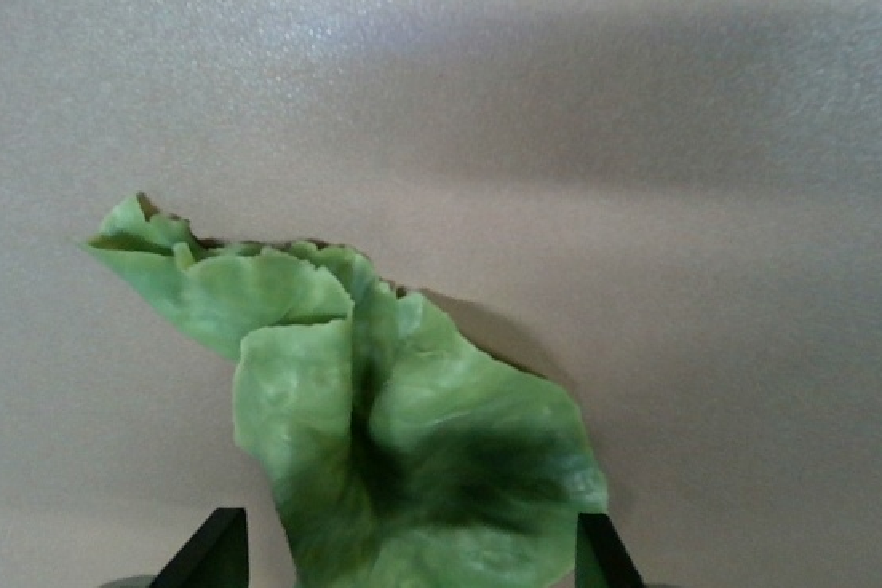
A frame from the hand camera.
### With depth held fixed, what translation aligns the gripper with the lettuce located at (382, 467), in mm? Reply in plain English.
About 6mm left and 26mm up.

